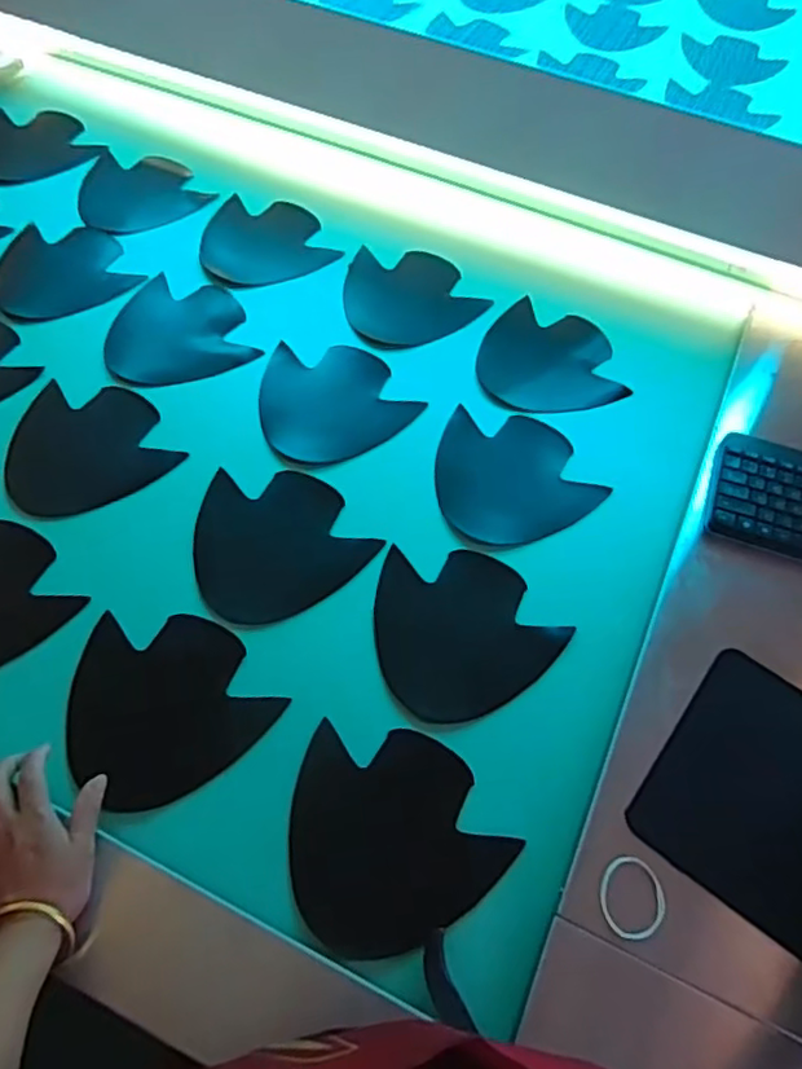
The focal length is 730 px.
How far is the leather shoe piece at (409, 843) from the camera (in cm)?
63.4
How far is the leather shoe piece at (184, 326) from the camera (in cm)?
93.4
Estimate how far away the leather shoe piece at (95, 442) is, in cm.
83.4
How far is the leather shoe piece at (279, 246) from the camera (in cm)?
103.9
